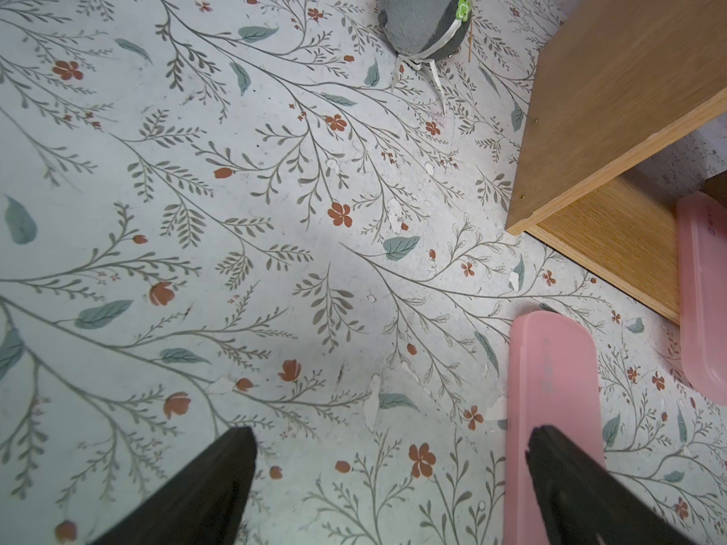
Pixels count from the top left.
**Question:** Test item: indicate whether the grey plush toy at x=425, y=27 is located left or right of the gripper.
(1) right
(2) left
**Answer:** 1

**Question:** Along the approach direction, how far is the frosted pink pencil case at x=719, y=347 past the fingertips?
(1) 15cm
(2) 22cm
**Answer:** 1

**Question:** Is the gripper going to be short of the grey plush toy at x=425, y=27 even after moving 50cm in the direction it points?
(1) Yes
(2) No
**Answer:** 2

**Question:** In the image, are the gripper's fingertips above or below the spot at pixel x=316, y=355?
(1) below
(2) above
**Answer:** 1

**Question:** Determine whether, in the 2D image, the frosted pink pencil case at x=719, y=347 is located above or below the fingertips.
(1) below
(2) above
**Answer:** 2

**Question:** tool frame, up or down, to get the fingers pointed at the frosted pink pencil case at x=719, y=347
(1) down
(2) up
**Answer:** 1

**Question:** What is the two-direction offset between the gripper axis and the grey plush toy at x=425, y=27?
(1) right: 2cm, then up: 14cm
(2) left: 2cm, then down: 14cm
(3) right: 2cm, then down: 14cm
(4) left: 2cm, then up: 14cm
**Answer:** 1

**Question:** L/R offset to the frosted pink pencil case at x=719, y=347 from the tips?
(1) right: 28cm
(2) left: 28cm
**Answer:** 1

